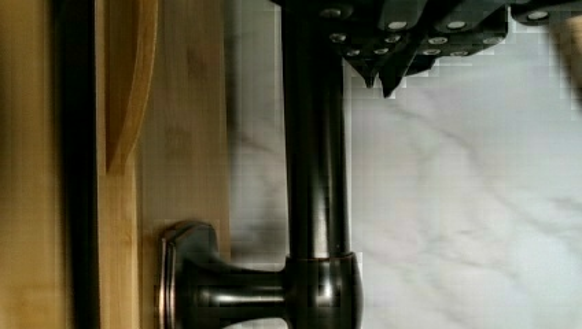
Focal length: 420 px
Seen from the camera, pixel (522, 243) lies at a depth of 224 millimeters.
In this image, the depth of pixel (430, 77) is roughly 233 millimeters.
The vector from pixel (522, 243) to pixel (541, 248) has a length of 10 millimeters.
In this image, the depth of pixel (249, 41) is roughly 245 millimeters.
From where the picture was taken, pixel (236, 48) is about 246 millimeters away.
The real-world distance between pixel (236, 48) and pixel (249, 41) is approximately 8 millimeters.
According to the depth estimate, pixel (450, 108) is 231 millimeters from the camera.
